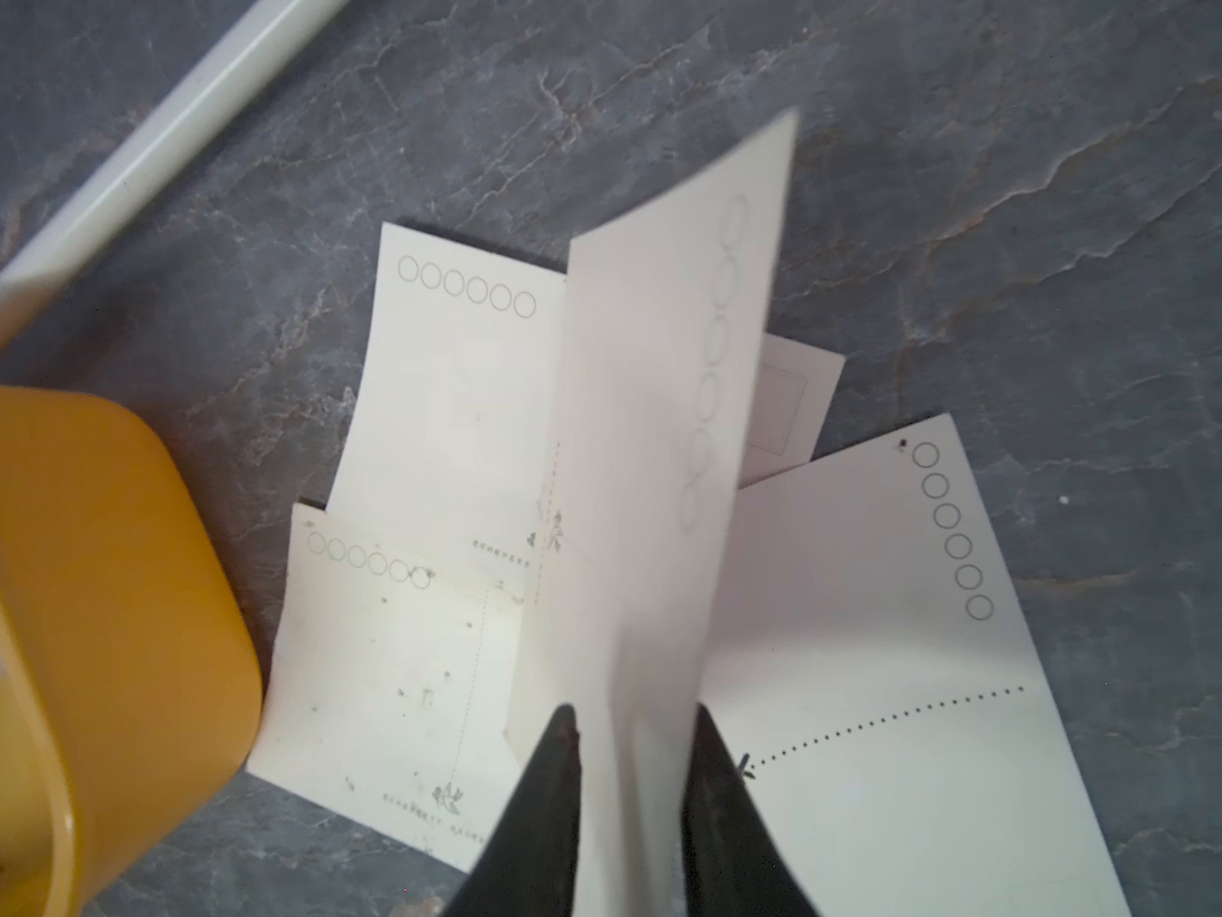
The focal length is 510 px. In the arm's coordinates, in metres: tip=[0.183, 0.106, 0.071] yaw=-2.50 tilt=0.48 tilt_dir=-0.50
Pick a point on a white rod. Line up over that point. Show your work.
White rod: at (242, 59)
Spot straight below the gripper: (629, 738)
Error right in the image ~ -0.125 m
Error up in the image ~ 0.153 m
Image right, in the arm's axes = (cos(yaw), sin(yaw)) = (cos(-2.50), sin(-2.50)) = (-0.801, -0.598)
Image up, in the arm's axes = (-sin(yaw), cos(yaw)) = (0.598, -0.801)
Move = error right * image right + error up * image up = -0.125 * (-0.801, -0.598) + 0.153 * (0.598, -0.801) = (0.192, -0.048) m
Target = tip + move = (0.183, 0.106) + (0.192, -0.048) = (0.375, 0.058) m
Distance to move = sqrt(0.192**2 + (-0.048)**2) = 0.198 m
Already lined up (within 0.02 m)? 0.198 >= 0.02, so no
